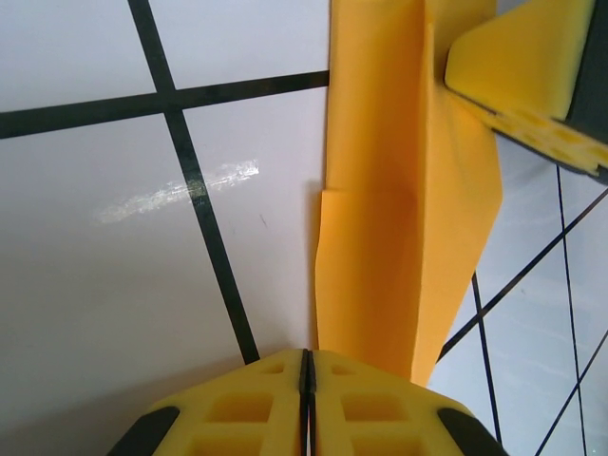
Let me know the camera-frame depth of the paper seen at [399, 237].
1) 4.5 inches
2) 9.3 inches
1
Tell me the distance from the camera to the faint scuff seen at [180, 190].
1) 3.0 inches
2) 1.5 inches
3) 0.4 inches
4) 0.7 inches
1
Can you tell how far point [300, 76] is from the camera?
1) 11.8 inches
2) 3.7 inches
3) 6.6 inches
2
